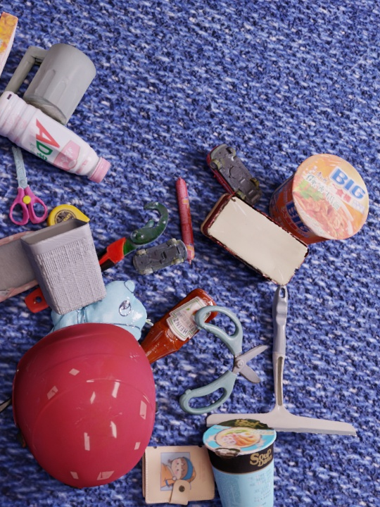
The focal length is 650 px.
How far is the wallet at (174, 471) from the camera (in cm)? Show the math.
Edges: (142, 475), (213, 475)
Actual span across the line of sight ≈ 11.0 cm
Span in pixels = 213 − 142 = 71 px
Depth = focal length × actual span / span in pixels = 650 × 11.0 / 71 = 100.7 cm
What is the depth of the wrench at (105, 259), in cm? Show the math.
Edges: (24, 301), (167, 211)
Actual span across the line of sight ≈ 26.6 cm
Span in pixels = √((167 − 24)² + (301 − 211)²) = 169 px
Depth = focal length × actual span / span in pixels = 650 × 26.6 / 169 = 102.3 cm
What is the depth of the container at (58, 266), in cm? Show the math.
Edges: (52, 225), (80, 308)
Actual span across the line of sight ≈ 12.7 cm
Span in pixels = √((80 − 52)² + (308 − 225)²) = 88 px
Depth = focal length × actual span / span in pixels = 650 × 12.7 / 88 = 93.8 cm
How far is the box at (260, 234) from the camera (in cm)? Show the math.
Edges: (212, 209), (297, 269)
Actual span across the line of sight ≈ 17.5 cm
Span in pixels = √((297 − 212)² + (269 − 209)²) = 104 px
Depth = focal length × actual span / span in pixels = 650 × 17.5 / 104 = 109.4 cm
